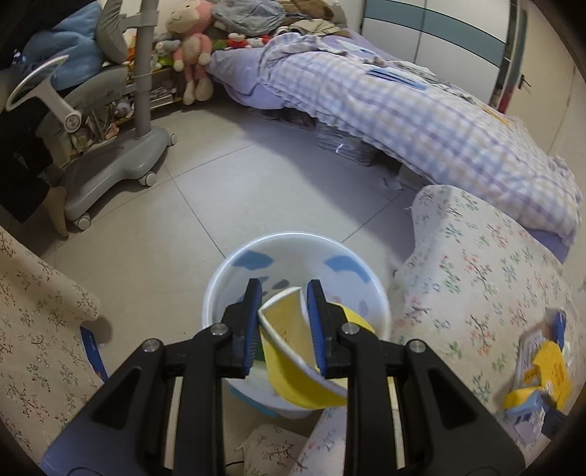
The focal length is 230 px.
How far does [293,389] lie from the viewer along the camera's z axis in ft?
0.35

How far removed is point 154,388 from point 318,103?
0.75m

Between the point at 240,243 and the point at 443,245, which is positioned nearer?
the point at 443,245

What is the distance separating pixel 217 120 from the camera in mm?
1093

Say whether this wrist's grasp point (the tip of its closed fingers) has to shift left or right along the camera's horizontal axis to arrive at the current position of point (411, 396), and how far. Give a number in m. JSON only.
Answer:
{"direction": "right", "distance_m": 0.040}

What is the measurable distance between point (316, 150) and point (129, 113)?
114.7 centimetres

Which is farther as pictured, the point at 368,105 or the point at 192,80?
the point at 192,80

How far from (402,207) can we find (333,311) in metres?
0.78

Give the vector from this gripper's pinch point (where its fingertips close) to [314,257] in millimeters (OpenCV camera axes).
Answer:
(37, -1, 143)

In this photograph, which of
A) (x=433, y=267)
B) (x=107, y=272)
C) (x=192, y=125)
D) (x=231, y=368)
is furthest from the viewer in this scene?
(x=192, y=125)

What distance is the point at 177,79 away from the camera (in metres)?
1.09

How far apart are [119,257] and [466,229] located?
83.0cm

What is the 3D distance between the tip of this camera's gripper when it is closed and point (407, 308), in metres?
0.18

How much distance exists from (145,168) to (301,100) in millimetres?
612

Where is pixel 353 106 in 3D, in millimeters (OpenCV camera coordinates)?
(189, -340, 530)

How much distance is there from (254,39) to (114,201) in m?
1.07

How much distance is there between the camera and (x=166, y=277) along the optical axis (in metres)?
0.53

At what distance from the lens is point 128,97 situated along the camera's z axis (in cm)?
98.7

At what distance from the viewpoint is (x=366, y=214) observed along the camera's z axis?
0.71 meters

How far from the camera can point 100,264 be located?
20.50 inches

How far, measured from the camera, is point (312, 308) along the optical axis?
98mm

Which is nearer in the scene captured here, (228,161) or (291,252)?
(291,252)

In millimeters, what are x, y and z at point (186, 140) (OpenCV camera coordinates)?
(-470, -432, 953)

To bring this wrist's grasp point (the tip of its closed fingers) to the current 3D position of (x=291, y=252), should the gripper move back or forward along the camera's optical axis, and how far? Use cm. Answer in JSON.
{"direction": "forward", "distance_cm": 13.9}

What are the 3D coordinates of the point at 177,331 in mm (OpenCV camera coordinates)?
(-246, 232, 443)

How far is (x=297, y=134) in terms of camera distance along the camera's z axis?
3.314 feet

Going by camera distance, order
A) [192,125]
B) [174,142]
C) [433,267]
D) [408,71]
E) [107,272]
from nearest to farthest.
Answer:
[433,267]
[107,272]
[408,71]
[174,142]
[192,125]
